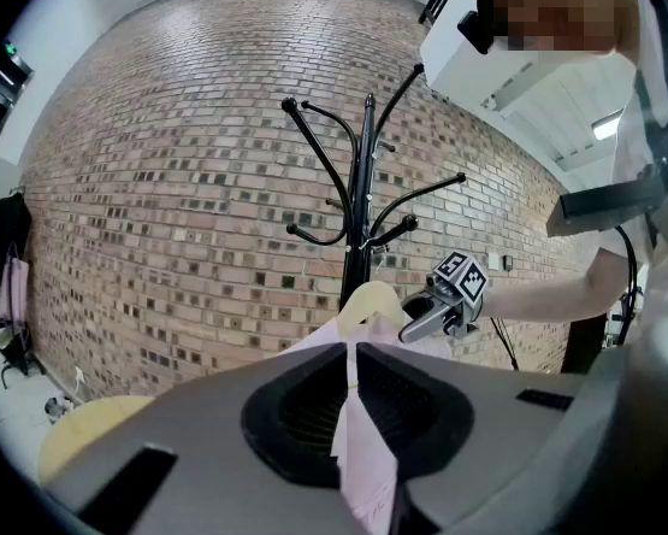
the coat rack at [361, 186] range from camera = 32.2cm.
the surface at [223, 351] distance from viewpoint = 63.4cm.
camera-to-surface at [424, 240] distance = 76.6cm.
3D distance between the coat rack at [361, 186] and the surface at [424, 240] = 57.7cm.
closer one (the surface at [326, 178], the surface at [349, 190]) = The surface at [349, 190].
the surface at [441, 236] z distance from camera = 78.0cm.
